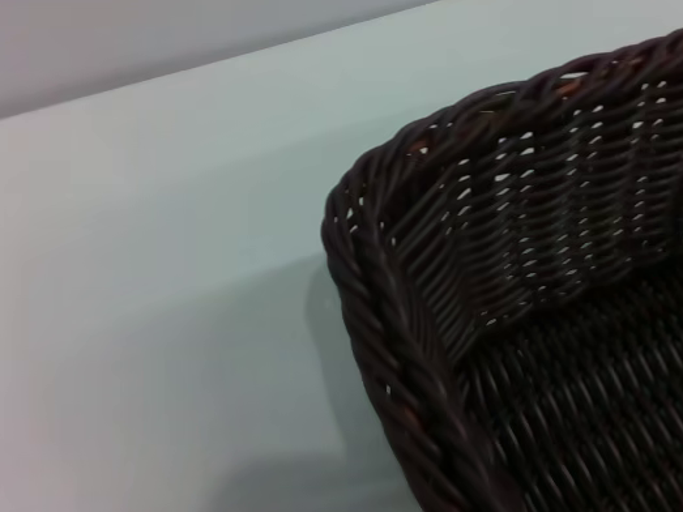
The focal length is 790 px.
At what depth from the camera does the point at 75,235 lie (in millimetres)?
348

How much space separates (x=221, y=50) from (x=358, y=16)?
7.4cm

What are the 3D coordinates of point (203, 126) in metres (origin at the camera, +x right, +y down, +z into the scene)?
(-0.067, -0.063, 0.385)

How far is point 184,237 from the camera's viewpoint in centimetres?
34.5

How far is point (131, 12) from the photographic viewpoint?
1.204ft

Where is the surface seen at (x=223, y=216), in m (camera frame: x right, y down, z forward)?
(-0.052, -0.018, 0.351)

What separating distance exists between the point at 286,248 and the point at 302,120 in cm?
7.8

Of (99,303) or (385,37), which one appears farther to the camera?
(385,37)

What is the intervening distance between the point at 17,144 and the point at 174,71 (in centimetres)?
8.3

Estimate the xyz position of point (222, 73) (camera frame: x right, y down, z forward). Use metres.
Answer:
(-0.060, -0.092, 0.405)

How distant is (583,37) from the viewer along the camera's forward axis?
16.01 inches

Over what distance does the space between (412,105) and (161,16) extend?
0.124 metres

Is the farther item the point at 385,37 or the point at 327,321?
the point at 385,37

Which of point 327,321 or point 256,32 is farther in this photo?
point 256,32

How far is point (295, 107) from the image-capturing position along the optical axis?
0.389 metres

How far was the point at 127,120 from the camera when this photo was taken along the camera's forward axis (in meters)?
0.390

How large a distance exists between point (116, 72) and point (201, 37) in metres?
0.044

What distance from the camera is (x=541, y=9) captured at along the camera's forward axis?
42.1cm

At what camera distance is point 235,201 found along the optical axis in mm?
355

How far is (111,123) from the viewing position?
0.390 metres

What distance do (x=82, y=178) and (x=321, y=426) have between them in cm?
16.8
